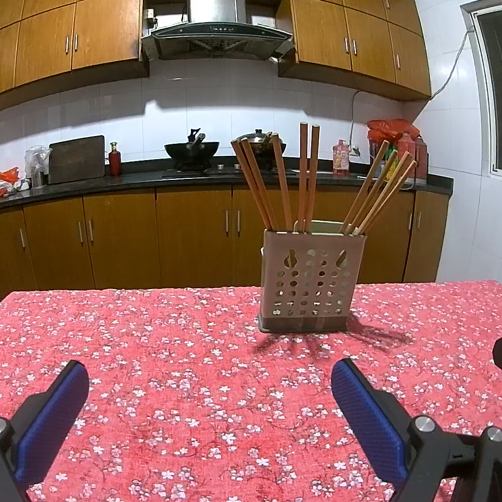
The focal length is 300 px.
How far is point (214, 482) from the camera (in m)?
0.192
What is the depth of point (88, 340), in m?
0.374
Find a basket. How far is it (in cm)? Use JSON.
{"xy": [309, 274], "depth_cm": 35.5}
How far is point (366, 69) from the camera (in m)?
1.301
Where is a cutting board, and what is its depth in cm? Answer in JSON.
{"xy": [77, 159], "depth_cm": 169.0}
